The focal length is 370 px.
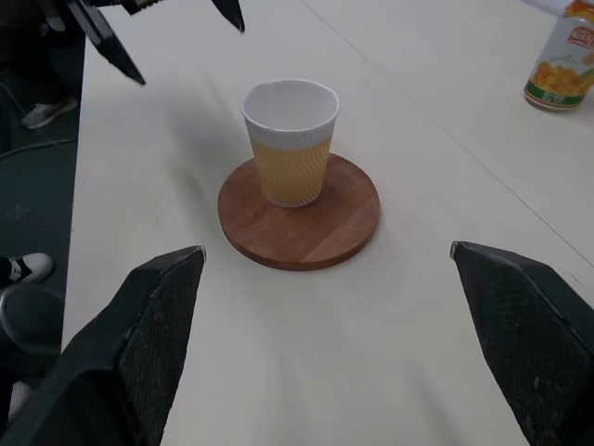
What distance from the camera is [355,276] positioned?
0.28 m

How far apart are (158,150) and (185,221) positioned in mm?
113

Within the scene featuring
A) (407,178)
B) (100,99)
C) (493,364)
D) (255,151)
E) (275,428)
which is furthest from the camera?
(100,99)

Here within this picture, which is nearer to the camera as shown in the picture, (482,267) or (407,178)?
(482,267)

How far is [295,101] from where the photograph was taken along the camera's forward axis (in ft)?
0.94

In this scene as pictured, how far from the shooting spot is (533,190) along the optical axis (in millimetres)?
348

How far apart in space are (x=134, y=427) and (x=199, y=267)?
4.5cm

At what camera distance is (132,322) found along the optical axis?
6.2cm

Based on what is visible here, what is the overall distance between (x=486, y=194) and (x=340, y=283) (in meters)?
0.18

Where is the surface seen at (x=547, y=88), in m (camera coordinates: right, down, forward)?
(0.301, -0.159, 0.427)

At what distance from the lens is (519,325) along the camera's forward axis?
0.07 metres

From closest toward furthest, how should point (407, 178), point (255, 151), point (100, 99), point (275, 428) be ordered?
point (275, 428) → point (255, 151) → point (407, 178) → point (100, 99)

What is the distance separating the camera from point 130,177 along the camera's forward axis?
360mm

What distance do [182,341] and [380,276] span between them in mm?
219

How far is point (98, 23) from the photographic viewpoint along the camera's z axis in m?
0.24

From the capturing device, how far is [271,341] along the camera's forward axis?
9.83 inches

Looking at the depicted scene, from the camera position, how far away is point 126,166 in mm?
372

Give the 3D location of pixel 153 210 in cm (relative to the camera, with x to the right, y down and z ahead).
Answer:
(-12.5, -1.2, 33.0)

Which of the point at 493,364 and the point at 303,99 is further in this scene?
the point at 303,99

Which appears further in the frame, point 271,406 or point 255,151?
point 255,151

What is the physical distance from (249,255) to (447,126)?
0.918 ft

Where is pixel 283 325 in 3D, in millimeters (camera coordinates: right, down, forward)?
(-6, 72, 257)

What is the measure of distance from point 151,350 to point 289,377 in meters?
0.18
